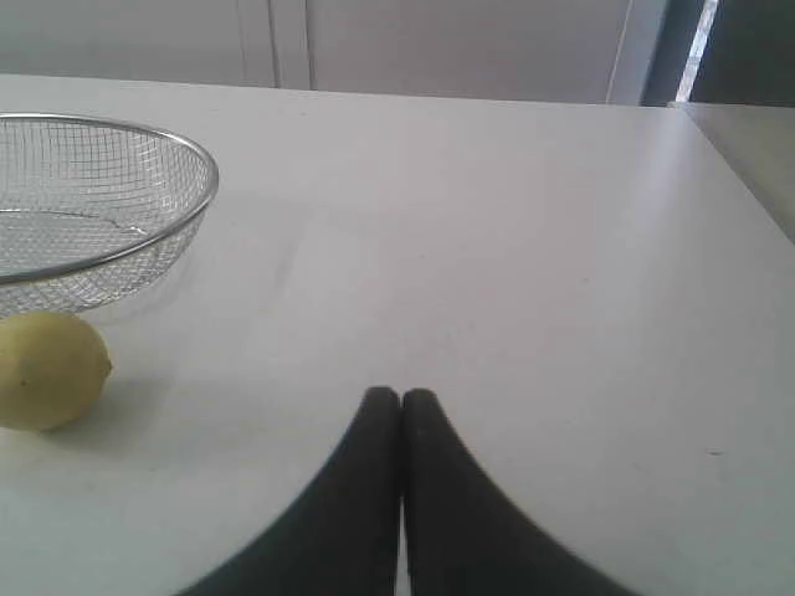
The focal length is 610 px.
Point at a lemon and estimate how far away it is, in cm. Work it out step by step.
Position in the image: (47, 369)
Edges: (56, 312), (56, 427)
Span in pixels = 427 - 312 = 115 px
Real span ≈ 5.6 cm
Depth = focal length * real span / span in pixels = 610 * 5.6 / 115 = 29.7 cm
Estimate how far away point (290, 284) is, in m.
0.418
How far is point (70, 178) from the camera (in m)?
0.477
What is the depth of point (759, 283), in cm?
43.5
